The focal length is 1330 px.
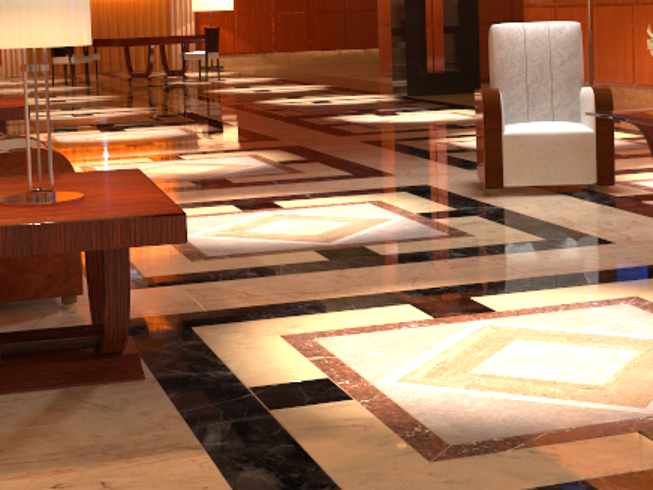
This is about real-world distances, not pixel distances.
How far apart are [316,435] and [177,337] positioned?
3.85ft

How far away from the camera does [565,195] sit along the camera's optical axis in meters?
7.42

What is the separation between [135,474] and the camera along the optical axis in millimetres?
3201

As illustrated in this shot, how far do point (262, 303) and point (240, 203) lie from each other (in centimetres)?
266

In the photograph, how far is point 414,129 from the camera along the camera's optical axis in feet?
38.5

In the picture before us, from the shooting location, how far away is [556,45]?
7.78m

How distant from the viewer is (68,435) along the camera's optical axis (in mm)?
3509

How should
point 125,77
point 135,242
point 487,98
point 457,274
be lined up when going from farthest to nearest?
point 125,77 > point 487,98 > point 457,274 > point 135,242

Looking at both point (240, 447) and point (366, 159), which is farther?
point (366, 159)

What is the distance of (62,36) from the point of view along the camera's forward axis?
12.3ft

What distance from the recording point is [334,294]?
507cm

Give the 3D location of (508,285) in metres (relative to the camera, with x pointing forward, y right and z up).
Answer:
(5.12, 0.70, -0.15)

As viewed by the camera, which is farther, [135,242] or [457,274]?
[457,274]

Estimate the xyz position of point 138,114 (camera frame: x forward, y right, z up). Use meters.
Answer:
(14.68, -2.08, 1.45)

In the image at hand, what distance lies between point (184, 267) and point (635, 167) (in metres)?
3.91

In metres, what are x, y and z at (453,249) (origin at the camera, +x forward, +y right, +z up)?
(5.91, 0.56, -0.02)

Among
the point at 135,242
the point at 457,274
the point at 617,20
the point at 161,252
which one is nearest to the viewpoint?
the point at 135,242

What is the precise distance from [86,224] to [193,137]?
8254 mm

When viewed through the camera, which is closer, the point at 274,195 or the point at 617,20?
the point at 274,195

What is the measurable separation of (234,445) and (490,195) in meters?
4.37

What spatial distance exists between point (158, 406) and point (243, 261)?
2.11m

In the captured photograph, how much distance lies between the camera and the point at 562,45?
7.78m

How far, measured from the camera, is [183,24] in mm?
26601
